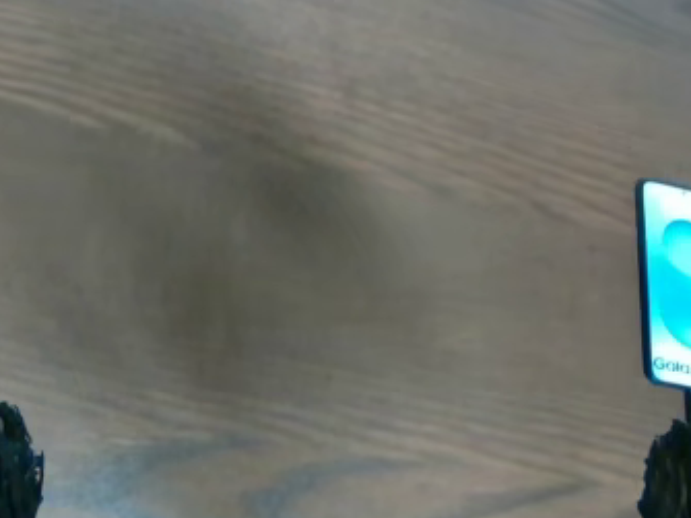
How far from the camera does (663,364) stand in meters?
0.467

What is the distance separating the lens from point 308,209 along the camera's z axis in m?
0.448

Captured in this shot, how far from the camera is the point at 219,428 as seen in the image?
0.388 metres

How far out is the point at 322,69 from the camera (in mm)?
489

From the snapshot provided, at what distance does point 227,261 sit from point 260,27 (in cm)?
18.4

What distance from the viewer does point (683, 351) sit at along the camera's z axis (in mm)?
475

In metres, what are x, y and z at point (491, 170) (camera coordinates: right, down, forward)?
(0.108, -0.066, 0.495)

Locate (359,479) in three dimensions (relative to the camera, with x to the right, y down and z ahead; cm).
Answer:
(0.8, 12.9, 39.6)

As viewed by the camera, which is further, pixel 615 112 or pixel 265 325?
pixel 615 112

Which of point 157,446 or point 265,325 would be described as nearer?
point 157,446

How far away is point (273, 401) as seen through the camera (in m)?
0.400

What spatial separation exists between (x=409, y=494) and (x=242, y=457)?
0.331 ft

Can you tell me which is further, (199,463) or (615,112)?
(615,112)

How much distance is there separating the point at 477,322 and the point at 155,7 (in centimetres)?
31.7

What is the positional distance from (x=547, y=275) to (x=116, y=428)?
0.983ft

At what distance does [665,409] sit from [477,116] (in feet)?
0.807

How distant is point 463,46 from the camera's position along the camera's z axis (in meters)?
0.529

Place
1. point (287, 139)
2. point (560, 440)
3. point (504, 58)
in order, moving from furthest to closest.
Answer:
point (504, 58)
point (287, 139)
point (560, 440)

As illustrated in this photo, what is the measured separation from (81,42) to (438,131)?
259 millimetres

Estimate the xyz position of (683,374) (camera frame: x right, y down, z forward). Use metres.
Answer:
(0.235, 0.080, 0.469)

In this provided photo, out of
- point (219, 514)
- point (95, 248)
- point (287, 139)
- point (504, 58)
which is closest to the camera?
point (219, 514)

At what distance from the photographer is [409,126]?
0.490 m

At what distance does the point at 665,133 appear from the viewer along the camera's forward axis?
548 mm
